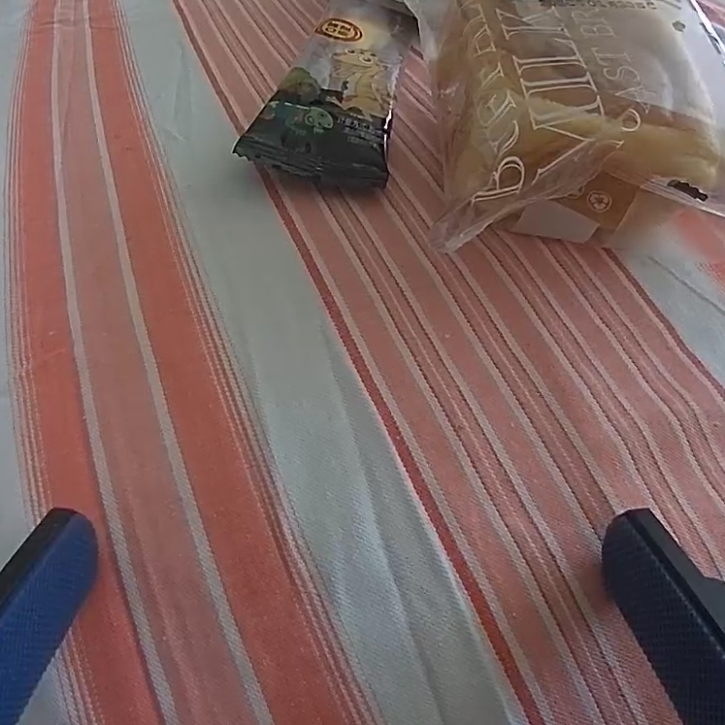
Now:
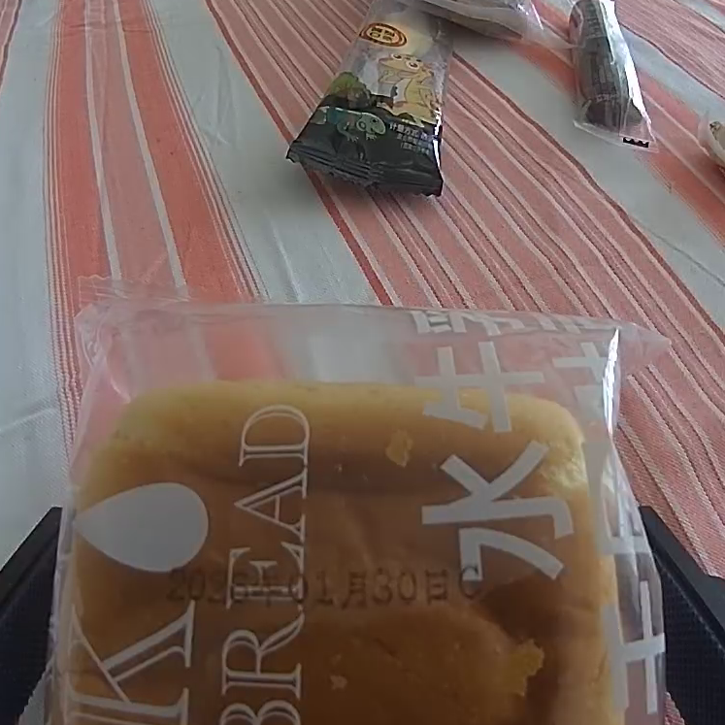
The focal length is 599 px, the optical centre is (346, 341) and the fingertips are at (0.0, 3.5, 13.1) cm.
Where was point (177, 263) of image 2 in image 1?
[126, 257]
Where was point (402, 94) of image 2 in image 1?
[352, 88]
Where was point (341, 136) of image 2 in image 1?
[289, 130]
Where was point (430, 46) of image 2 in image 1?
[387, 40]
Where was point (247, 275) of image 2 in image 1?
[191, 268]
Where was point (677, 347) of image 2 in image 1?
[622, 340]
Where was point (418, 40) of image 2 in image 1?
[376, 34]
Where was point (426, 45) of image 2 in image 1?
[384, 39]
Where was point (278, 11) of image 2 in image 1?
[241, 7]
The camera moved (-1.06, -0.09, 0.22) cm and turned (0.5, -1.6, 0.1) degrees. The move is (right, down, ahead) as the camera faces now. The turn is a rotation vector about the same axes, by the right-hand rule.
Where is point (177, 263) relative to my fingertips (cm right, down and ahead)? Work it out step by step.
In image 1: (126, 257)
Lens distortion: too large to triangulate
Depth ~ 15.4 cm
Right of the camera ~ -4.5 cm
Down from the camera ~ -2.1 cm
Offset = (right, down, depth) - fingertips = (-4.5, -2.1, 15.4) - (0.0, 3.5, 13.1) = (-4.5, -5.6, 2.3) cm
If I closed now, would that point be between the fingertips? no
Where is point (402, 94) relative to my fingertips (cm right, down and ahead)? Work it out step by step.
In image 1: (352, 88)
Lens distortion: too large to triangulate
Depth ~ 17.8 cm
Right of the camera ~ 1.8 cm
Down from the camera ~ -7.8 cm
Offset = (right, down, depth) - fingertips = (1.8, -7.8, 17.8) - (0.0, 3.5, 13.1) = (1.8, -11.3, 4.7) cm
If I closed now, would that point be between the fingertips? no
